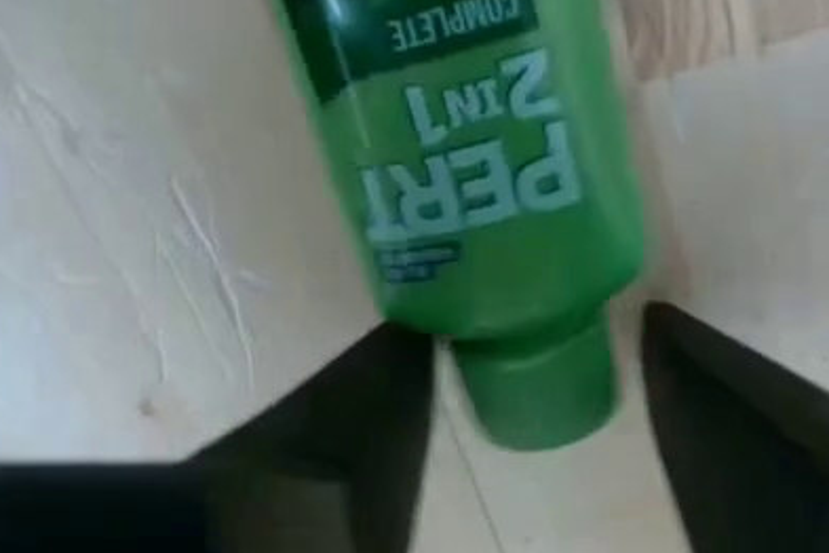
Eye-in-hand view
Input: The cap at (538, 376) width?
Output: Roughly 2.0 centimetres.
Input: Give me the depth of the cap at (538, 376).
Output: The camera is 8.7 centimetres from the cap at (538, 376).
